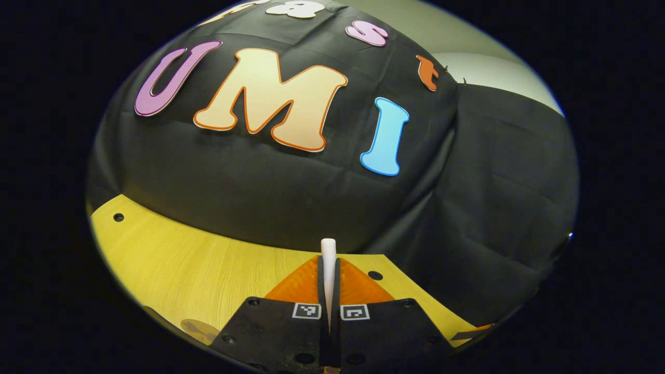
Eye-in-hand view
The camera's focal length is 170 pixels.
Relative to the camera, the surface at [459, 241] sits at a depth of 51.9 centimeters.
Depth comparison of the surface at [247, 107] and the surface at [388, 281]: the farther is the surface at [388, 281].
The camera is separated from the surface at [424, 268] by 61.2 centimeters.
